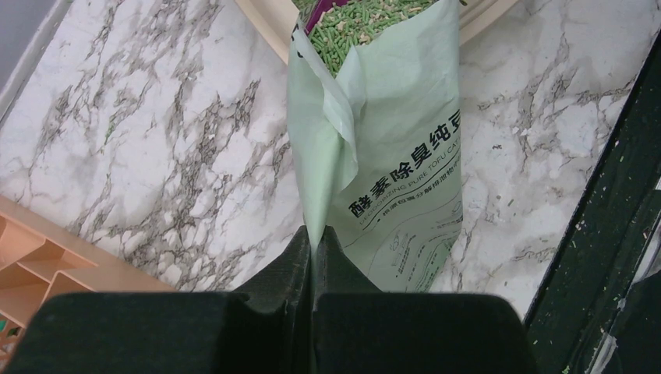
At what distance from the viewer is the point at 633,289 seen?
0.313 meters

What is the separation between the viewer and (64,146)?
1.487ft

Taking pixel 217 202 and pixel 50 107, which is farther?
pixel 50 107

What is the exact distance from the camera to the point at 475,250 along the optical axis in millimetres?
346

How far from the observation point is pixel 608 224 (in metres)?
0.328

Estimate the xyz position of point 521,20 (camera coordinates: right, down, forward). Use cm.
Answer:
(20.8, -18.8, 36.9)

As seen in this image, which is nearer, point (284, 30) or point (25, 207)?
point (284, 30)

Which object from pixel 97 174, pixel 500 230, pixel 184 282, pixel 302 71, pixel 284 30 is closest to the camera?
pixel 302 71

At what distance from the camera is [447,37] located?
0.150 metres

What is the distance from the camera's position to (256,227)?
1.280 feet

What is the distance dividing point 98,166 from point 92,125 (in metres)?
0.060

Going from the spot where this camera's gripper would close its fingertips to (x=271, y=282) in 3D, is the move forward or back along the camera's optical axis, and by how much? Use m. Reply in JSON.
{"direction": "back", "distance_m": 0.064}

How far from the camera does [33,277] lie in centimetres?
38.7

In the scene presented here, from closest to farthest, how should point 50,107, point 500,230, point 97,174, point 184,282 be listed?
point 500,230, point 184,282, point 97,174, point 50,107

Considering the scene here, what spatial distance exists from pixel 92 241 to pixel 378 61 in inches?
17.58

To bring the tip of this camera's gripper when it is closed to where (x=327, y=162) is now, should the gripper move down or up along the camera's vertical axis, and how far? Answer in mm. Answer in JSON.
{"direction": "up", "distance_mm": 30}

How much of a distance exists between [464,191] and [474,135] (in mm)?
61

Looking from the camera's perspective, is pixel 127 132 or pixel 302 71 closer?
pixel 302 71

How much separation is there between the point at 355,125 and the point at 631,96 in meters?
0.365

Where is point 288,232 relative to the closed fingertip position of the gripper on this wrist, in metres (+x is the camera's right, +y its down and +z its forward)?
(-0.043, 0.028, 0.233)

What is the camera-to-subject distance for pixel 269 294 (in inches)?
3.00

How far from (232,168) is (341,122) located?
303 mm

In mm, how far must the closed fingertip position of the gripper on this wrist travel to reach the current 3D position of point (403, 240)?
85

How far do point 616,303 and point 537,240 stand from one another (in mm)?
88

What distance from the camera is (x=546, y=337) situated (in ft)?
1.064

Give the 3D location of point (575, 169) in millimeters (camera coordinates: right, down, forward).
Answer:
(246, -22, 339)

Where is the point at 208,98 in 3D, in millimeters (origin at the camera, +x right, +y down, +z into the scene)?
(-158, -117, 424)
